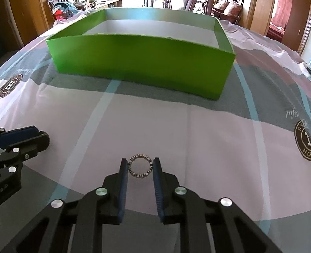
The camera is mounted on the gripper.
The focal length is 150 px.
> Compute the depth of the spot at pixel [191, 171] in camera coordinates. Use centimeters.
13.7
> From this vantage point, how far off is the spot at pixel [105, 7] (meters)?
2.913
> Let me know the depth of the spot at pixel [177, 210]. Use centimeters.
7.0
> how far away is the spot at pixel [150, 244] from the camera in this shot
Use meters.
0.096
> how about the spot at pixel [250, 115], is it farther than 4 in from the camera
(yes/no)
Yes
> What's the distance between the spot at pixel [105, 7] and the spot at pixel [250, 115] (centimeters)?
442.6
